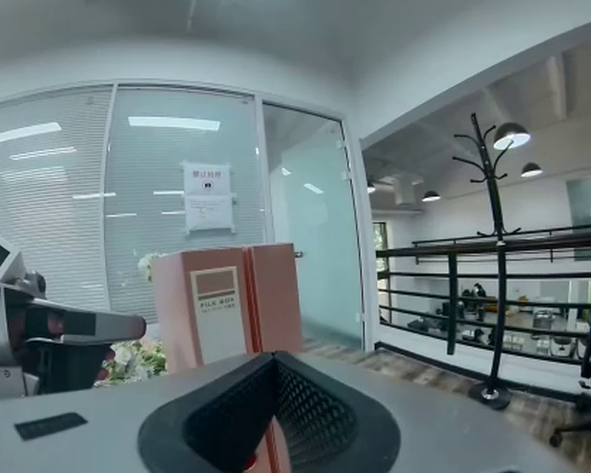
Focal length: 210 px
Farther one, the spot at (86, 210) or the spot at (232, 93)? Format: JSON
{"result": "spot at (232, 93)"}
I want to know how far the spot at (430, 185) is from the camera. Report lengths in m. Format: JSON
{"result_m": 3.12}
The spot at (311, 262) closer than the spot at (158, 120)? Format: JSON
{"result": false}
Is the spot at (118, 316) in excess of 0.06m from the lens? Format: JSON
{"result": true}
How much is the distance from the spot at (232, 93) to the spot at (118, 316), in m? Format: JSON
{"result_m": 1.93}
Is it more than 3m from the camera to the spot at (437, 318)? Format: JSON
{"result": false}
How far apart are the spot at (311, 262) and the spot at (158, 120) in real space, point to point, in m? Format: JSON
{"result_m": 2.01}
